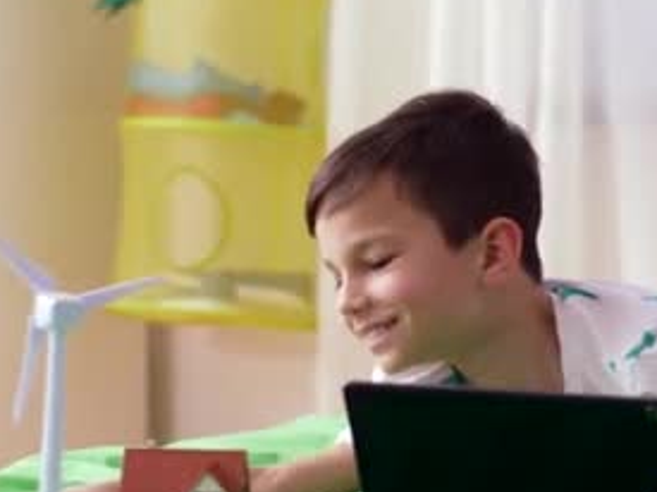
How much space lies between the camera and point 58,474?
151 cm

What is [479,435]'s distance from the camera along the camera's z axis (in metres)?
1.56

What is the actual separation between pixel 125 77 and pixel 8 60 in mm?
307

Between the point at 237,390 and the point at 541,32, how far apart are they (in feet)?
2.84

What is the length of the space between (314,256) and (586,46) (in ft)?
1.70

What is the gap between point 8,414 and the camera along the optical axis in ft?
10.9

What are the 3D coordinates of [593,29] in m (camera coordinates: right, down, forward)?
(0.36, -0.29, 3.05)

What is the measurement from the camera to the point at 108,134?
3.57m

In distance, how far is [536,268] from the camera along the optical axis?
183 centimetres

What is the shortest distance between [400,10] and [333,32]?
0.33 ft

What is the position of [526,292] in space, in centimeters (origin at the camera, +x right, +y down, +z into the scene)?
(16, 4, 181)

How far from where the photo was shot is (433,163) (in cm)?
170

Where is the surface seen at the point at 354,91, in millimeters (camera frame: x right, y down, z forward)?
(37, -219, 3225)

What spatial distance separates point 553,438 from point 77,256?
2049 millimetres

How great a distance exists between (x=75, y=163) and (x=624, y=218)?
91cm

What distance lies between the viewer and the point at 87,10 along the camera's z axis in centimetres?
350

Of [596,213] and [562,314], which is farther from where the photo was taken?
[596,213]

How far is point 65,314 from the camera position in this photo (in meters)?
1.48

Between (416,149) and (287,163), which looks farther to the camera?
(287,163)

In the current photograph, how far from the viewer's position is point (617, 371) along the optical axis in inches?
69.4
